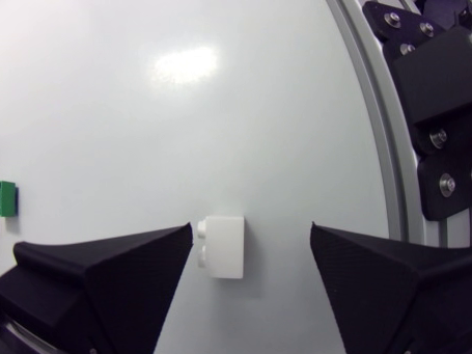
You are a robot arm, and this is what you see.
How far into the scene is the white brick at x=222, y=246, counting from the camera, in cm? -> Estimated at 11.1 cm.
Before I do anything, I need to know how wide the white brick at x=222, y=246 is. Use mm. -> Around 21 mm across.
